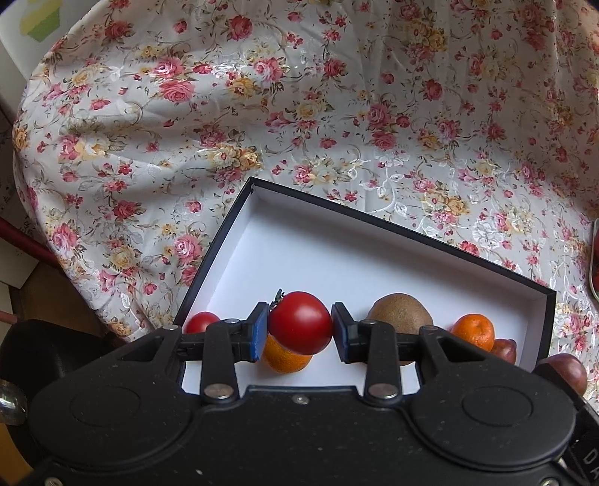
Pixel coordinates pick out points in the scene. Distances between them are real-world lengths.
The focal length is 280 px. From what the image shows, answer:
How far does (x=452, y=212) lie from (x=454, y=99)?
0.139 metres

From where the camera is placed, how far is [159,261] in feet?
0.842

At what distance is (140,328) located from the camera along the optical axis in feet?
0.892

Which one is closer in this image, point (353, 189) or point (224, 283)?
point (224, 283)

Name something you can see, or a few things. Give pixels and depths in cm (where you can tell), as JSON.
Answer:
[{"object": "small tomato", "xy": [202, 322]}, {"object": "mandarin", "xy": [286, 361], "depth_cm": 19.5}, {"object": "dark plum", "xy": [504, 350], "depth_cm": 18.3}, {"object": "kiwi", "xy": [400, 313], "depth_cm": 19.2}, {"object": "black box", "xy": [337, 258], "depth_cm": 25.3}, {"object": "floral cloth", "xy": [300, 112], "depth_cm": 27.5}]

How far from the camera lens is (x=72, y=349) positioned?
1.352 feet

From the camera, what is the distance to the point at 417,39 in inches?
8.69

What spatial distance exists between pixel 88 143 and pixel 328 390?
9.97 inches

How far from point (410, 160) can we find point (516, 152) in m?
0.168

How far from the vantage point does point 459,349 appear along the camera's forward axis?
3.00 inches

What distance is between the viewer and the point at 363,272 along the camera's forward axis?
0.810ft

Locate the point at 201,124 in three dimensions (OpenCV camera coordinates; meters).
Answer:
(-0.093, -0.110, 0.231)

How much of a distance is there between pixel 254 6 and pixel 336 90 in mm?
128

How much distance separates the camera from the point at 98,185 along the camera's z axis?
19.7 centimetres

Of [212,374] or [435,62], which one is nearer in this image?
[212,374]

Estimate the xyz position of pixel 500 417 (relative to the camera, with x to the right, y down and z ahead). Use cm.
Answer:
(4.4, 3.9, 4.1)

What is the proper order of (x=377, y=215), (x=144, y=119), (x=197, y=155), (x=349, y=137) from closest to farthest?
1. (x=144, y=119)
2. (x=197, y=155)
3. (x=377, y=215)
4. (x=349, y=137)

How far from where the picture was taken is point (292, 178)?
0.298 m
